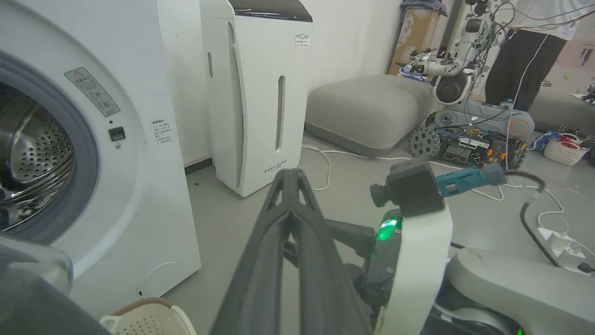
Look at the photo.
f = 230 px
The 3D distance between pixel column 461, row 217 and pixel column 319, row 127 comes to 36.5 in.
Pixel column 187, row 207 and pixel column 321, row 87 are 49.0 in apart.
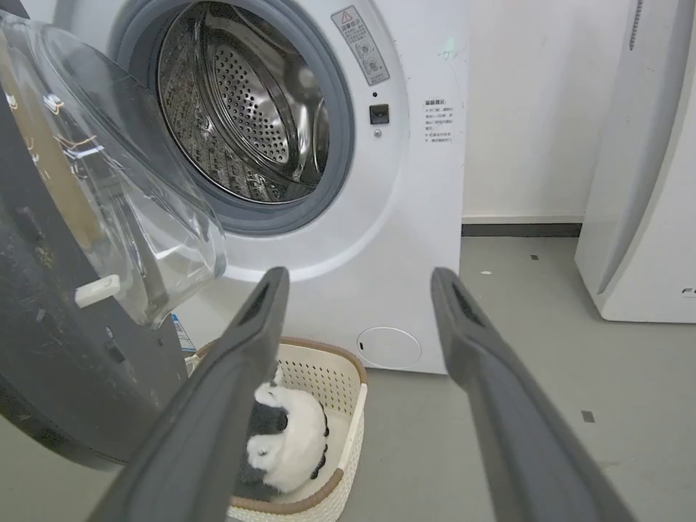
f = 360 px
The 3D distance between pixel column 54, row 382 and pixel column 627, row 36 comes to 32.8 in.
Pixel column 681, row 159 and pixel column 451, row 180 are 14.7 in apart.
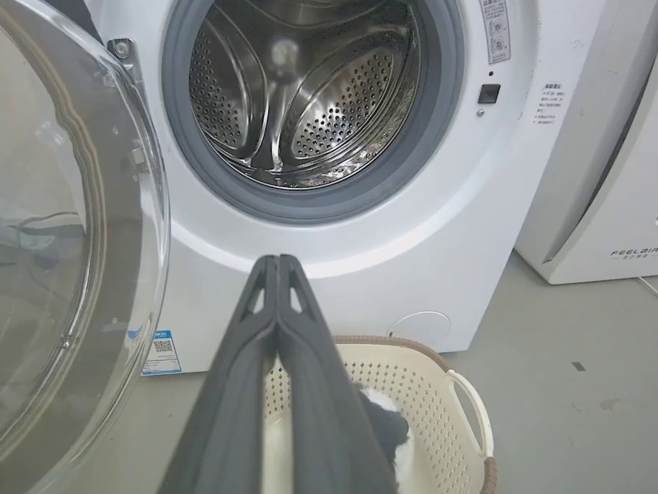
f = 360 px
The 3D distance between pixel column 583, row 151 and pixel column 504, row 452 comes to 23.9 in.
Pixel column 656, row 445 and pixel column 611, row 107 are 23.2 in apart.
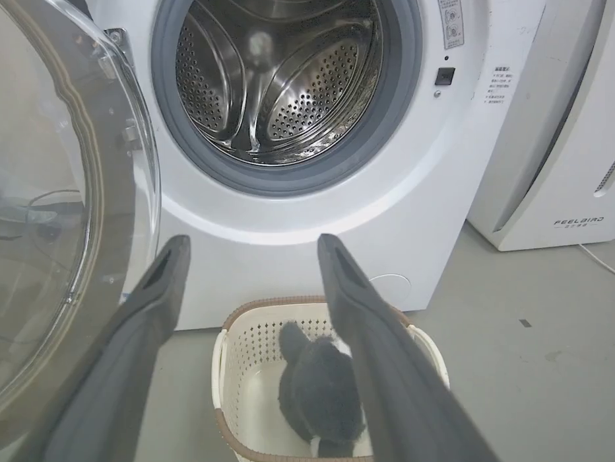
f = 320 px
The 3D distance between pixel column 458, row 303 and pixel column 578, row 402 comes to 10.2 in.
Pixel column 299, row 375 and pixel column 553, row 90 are 30.3 in apart.
